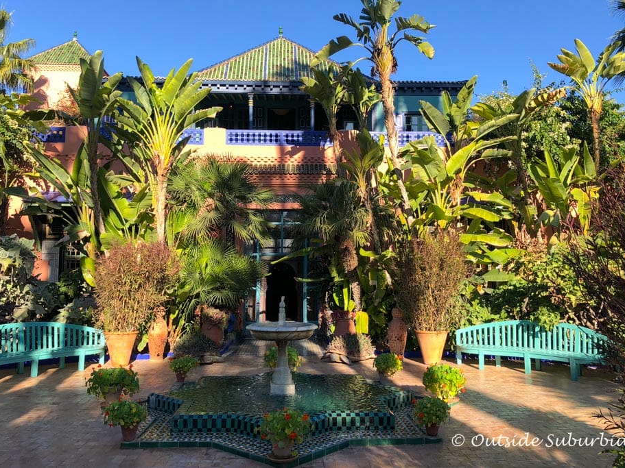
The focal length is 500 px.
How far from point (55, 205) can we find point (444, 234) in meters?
8.43

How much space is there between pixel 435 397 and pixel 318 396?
1672 mm

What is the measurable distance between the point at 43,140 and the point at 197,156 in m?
4.59

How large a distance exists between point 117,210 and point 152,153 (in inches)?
58.3

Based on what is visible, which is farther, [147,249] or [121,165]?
[121,165]

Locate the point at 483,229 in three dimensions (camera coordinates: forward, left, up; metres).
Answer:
(13.08, -4.45, 0.11)

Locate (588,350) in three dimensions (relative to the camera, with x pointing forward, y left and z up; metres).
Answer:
(8.79, -4.82, -2.04)

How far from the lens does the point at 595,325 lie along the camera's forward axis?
4219mm

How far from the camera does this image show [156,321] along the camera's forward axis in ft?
34.4

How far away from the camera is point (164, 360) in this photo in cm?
1055

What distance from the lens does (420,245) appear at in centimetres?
986

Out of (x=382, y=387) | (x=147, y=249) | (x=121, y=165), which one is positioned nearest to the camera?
(x=382, y=387)

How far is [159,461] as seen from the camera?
506cm

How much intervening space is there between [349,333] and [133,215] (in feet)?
18.0

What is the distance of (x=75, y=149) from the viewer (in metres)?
14.6

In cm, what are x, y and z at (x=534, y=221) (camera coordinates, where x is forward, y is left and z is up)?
(1294, -573, 32)

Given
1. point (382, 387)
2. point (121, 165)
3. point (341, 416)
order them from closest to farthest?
point (341, 416) → point (382, 387) → point (121, 165)

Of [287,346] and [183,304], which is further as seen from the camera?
[183,304]

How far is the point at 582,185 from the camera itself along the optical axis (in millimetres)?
12435

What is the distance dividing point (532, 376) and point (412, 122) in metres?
12.2

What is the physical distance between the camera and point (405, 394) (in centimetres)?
717

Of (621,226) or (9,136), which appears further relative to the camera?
(9,136)

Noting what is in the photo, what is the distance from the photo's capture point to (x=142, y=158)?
1151 centimetres
